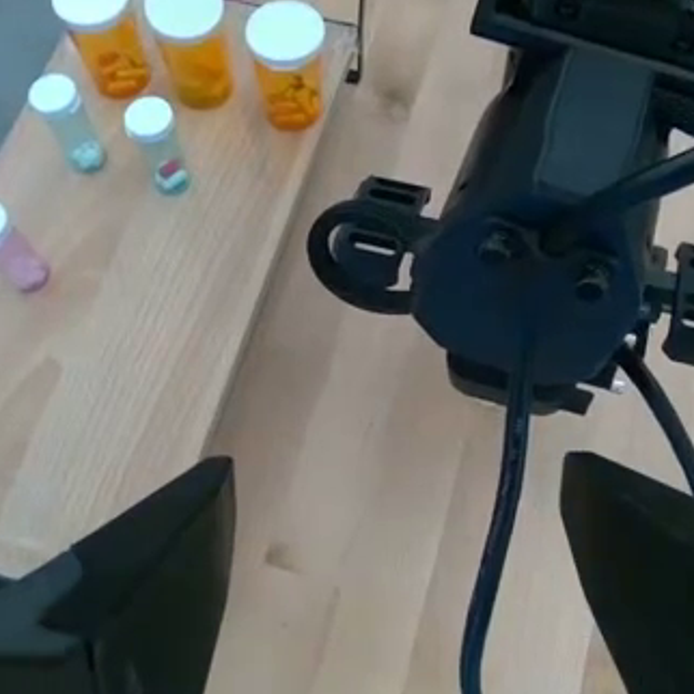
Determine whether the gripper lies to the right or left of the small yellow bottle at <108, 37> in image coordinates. right
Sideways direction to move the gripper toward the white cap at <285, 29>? left
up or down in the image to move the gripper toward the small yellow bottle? up
